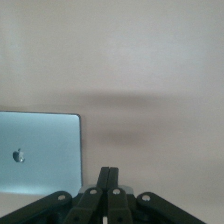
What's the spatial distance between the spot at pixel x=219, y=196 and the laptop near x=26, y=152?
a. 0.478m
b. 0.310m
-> a. 0.478m
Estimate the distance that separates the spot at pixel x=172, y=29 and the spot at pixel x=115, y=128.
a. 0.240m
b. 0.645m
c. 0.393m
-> a. 0.240m
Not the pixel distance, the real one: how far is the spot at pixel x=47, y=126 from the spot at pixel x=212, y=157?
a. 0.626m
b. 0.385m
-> b. 0.385m
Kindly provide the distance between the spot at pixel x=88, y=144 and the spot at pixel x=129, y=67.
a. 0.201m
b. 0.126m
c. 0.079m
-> a. 0.201m
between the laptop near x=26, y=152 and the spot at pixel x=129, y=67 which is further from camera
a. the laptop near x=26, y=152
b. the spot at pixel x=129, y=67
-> a. the laptop near x=26, y=152
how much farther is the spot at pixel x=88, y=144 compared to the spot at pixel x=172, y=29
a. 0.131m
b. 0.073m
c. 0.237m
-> b. 0.073m
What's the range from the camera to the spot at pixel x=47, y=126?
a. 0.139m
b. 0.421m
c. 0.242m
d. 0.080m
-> b. 0.421m
